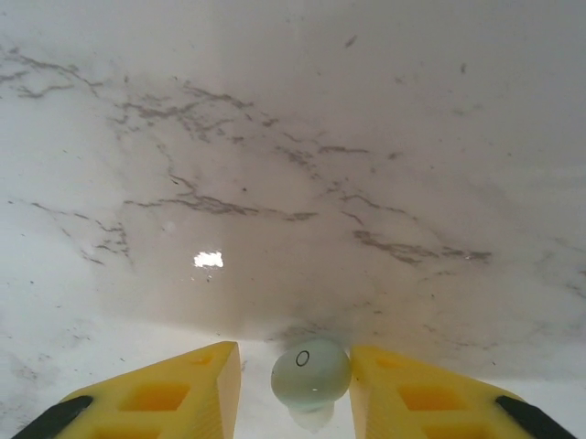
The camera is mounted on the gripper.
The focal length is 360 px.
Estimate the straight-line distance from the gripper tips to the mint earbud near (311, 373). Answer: Approx. 0.008 m
